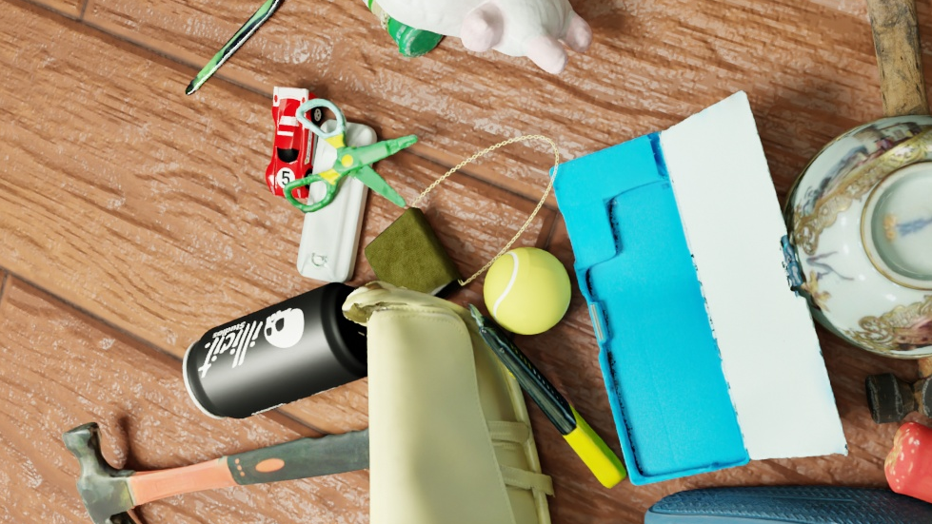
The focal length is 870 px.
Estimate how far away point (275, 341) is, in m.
0.67
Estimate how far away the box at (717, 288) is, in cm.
61.4
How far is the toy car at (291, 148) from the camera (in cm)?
73.5
